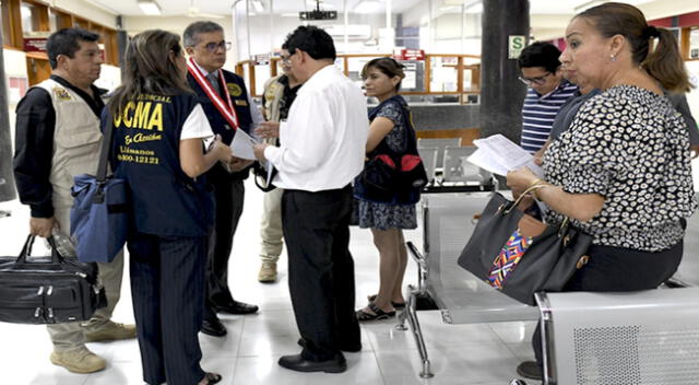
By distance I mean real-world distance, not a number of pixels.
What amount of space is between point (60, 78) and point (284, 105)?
1.44m

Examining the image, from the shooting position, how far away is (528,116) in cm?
304

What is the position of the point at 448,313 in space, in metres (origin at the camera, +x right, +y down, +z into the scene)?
(0.39, 0.48, 2.36)

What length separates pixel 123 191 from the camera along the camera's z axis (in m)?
2.18

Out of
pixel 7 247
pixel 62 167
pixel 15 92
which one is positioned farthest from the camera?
pixel 15 92

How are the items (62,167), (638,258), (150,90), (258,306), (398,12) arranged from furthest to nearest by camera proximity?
(398,12), (258,306), (62,167), (150,90), (638,258)

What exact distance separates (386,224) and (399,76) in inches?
31.1

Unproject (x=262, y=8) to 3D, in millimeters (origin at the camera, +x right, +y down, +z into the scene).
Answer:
(-2044, -4332, 14055)

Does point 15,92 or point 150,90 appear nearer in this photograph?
point 150,90

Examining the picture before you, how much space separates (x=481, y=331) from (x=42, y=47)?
23.9 ft

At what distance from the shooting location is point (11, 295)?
2.32m

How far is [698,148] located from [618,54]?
237 centimetres

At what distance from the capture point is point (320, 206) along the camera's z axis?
248 cm

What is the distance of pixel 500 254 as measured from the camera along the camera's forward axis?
5.25 ft

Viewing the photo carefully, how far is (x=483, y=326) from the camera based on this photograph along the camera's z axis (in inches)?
127

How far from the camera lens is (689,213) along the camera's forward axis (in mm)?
1490

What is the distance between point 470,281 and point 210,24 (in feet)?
5.93

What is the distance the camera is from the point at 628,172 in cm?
139

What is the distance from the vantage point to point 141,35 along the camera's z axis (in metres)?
2.18

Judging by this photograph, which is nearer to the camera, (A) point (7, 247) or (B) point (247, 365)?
(B) point (247, 365)

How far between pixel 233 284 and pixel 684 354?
3.11 meters

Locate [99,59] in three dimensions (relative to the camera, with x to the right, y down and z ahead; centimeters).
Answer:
(-114, -61, 273)

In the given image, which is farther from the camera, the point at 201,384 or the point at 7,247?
the point at 7,247
